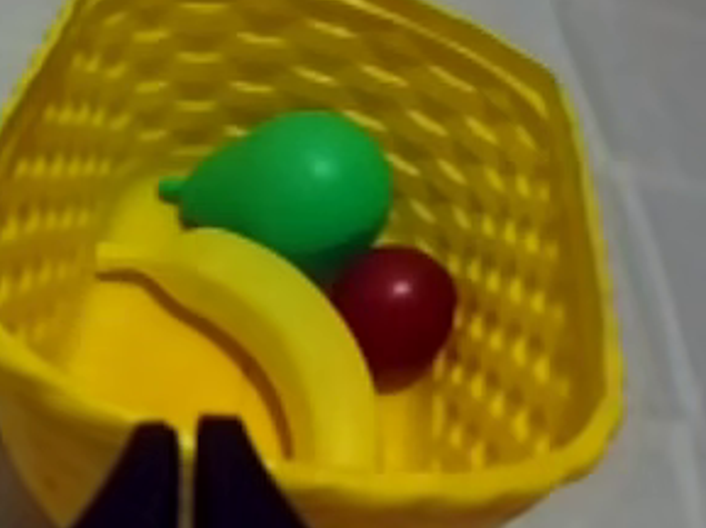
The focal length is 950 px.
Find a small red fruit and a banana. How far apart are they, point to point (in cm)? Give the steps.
Small red fruit: at (394, 289), depth: about 32.4 cm
Banana: at (223, 275), depth: about 32.8 cm
Offset across the image: about 5.9 cm
Depth offset = 32.8 - 32.4 = 0.4 cm
Distance = sqrt(offset across the image^2 + depth offset^2) = sqrt(5.9^2 + 0.4^2) = 5.9 cm
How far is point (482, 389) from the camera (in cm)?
30.3
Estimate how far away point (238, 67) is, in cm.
36.7
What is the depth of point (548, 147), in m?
0.324
